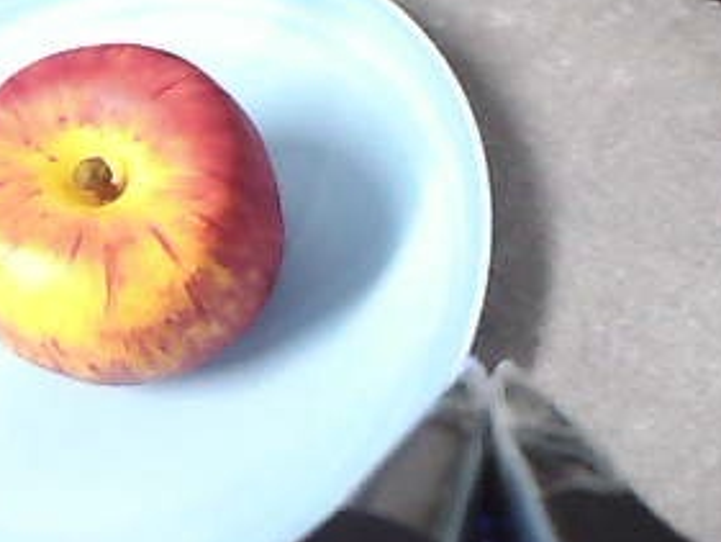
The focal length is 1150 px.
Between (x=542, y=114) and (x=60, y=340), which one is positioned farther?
(x=542, y=114)

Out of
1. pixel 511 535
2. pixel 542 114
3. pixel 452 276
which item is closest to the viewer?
pixel 511 535

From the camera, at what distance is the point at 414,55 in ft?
0.979

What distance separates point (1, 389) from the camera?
303mm

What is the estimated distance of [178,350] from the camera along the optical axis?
258 millimetres

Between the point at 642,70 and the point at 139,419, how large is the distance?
0.157 m

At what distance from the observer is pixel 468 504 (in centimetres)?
10.5

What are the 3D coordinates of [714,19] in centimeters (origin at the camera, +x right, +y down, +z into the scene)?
(9.7, -6.9, 30.5)

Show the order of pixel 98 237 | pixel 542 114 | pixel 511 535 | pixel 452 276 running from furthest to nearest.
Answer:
pixel 542 114
pixel 452 276
pixel 98 237
pixel 511 535

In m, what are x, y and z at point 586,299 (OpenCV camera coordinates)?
(0.055, 0.007, 0.280)

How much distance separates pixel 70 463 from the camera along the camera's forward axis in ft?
0.951

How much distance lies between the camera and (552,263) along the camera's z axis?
0.286 metres

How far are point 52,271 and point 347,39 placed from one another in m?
0.112

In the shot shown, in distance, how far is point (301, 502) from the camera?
0.270 meters

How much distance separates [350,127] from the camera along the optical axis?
0.312m

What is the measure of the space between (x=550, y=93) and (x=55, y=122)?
0.425 ft

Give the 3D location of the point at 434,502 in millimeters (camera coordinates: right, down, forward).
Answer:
(6, 19, 100)

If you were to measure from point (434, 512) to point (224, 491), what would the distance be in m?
0.185

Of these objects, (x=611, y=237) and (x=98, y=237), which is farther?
(x=611, y=237)

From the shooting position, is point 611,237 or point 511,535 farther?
point 611,237

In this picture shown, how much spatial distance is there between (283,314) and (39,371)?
0.062 m

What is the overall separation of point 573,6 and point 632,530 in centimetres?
24.7

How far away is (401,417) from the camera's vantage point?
0.270 m
